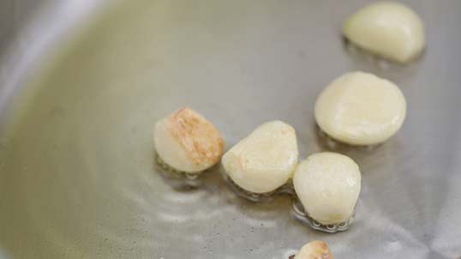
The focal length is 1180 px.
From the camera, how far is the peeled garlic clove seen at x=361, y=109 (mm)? 294 mm
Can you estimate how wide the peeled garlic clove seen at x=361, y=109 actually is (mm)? 18 mm
